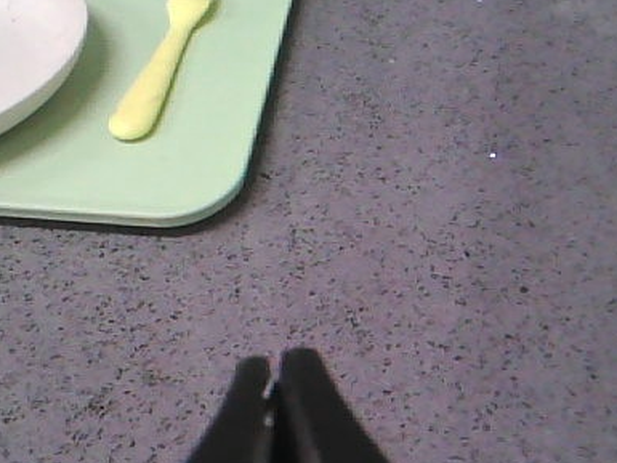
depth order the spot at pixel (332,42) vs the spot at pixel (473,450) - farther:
The spot at pixel (332,42).
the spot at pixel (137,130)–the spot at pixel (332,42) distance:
0.127 m.
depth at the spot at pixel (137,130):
0.380 m.
